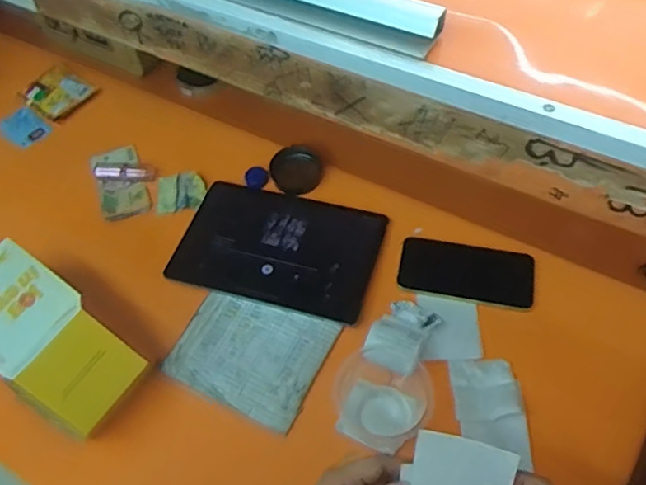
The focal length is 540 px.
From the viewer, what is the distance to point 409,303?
0.630 m

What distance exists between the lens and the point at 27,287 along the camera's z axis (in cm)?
58.1

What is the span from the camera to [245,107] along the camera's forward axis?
852mm

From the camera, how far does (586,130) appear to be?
0.314m

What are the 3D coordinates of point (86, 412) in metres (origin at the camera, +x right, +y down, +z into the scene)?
(-0.231, 0.166, 0.529)

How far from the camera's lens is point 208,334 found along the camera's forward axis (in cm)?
62.9

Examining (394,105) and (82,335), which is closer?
(394,105)

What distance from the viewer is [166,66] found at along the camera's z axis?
2.861 ft

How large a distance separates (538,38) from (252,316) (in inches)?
20.34

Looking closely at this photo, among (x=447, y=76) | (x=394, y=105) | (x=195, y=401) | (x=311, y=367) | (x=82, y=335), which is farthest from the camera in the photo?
(x=195, y=401)

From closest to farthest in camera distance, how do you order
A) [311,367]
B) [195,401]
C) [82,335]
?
1. [82,335]
2. [311,367]
3. [195,401]

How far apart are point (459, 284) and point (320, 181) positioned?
9.16 inches

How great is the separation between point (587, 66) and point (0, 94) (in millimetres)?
895

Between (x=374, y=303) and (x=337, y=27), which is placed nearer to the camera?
(x=337, y=27)

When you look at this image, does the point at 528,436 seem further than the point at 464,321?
No

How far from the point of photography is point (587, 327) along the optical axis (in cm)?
59.6

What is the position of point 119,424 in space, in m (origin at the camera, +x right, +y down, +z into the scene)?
(-0.244, 0.219, 0.649)

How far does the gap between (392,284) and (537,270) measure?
0.178 m

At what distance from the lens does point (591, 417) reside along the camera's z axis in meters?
0.542

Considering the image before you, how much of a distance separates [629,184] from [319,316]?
0.382 metres

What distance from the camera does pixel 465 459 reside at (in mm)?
366

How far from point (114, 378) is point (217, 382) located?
0.109 meters

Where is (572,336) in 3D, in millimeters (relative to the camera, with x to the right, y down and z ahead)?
(275, 103, 595)
